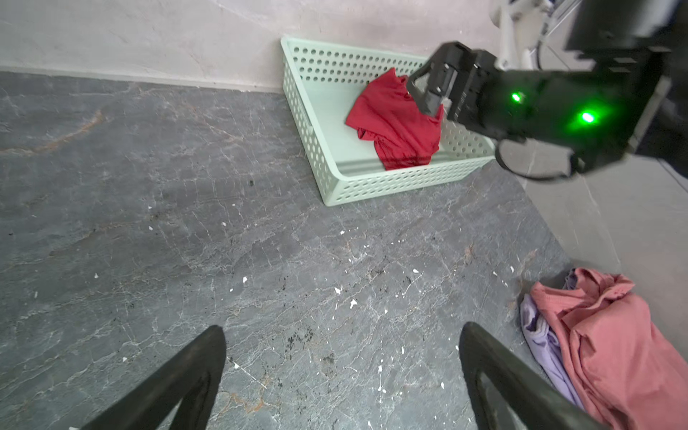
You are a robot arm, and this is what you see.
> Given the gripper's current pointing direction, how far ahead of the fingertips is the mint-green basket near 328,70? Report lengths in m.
0.438 m
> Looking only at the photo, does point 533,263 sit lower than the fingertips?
no
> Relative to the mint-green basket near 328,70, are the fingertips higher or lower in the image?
lower
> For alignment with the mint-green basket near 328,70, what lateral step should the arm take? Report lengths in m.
0.022 m left
